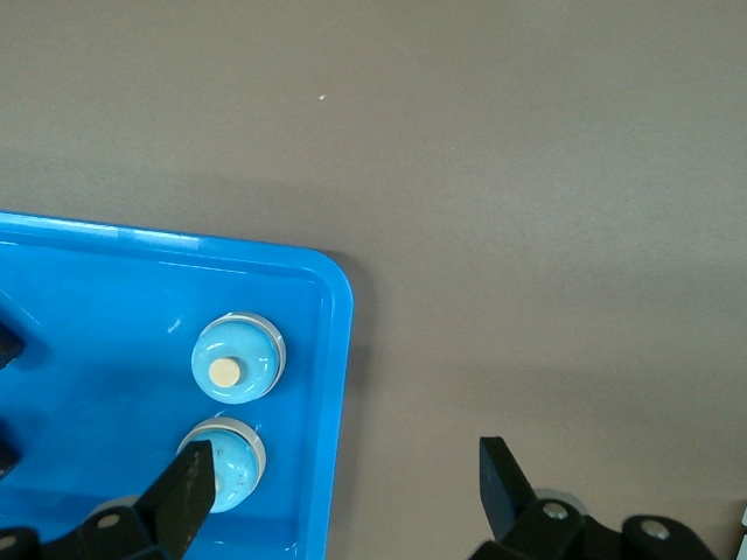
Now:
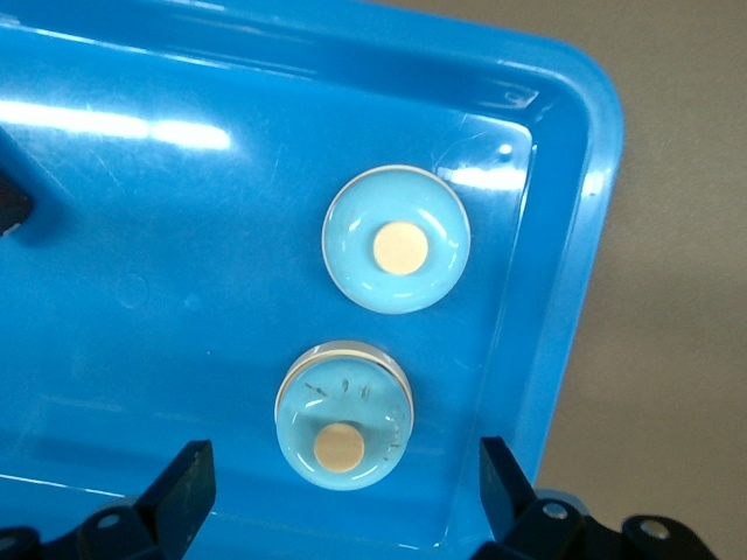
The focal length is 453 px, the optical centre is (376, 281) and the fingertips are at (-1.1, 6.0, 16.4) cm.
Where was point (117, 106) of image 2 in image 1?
[71, 285]
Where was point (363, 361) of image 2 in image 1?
[225, 431]
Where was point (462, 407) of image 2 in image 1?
[297, 454]
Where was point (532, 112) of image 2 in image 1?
[311, 279]
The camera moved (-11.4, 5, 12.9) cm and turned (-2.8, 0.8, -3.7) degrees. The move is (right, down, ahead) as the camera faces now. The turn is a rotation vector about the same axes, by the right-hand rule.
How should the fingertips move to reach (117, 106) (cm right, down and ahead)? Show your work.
In image 1: (71, 285)
Lens distortion: small
Without the rotation = (71, 285) rotated by (2.8, -0.8, 3.7) degrees = (62, 243)
Shift in y = 243 − 106 = 137 px
Pixels from centre = 243 − 281 = -38 px
Depth = (focal length × move down − pixels from centre × move ahead) ÷ shift = (453 × 5 − (-38) × 12.9) ÷ 137 = (2265 − (-490.2)) ÷ 137 = 2755.2 ÷ 137 = 20.1 cm
Right of the camera ≈ -11.6 cm
Down from the camera ≈ -7.9 cm
From the fingertips = (right, down, depth) − fingertips = (-11.6, -7.9, 20.1) − (-1.1, 6.0, 16.4) = (-10.5, -13.9, 3.7) cm
Would the fingertips close on that exact spot? no
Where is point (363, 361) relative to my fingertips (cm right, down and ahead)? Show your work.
In image 1: (225, 431)
Lens distortion: small
Without the rotation = (225, 431) rotated by (2.8, -0.8, 3.7) degrees = (212, 397)
Shift in x = 212 − 363 = -151 px
Pixels from centre = 212 − 376 = -164 px
Depth = (focal length × move right − pixels from centre × move ahead) ÷ shift = (453 × (-11.4) − (-164) × 12.9) ÷ (-151) = (-5164.2 − (-2115.6)) ÷ (-151) = -3048.6 ÷ (-151) = 20.2 cm
Right of the camera = (x − centre x) × depth ÷ focal length = (363 − 376) × 20.2 ÷ 453 = -0.6 cm
Down from the camera = (y − centre y) × depth ÷ focal length = (361 − 281) × 20.2 ÷ 453 = 3.6 cm
From the fingertips = (right, down, depth) − fingertips = (-0.6, 3.6, 20.2) − (-1.1, 6.0, 16.4) = (0.5, -2.4, 3.8) cm
Would the fingertips close on that exact spot? no
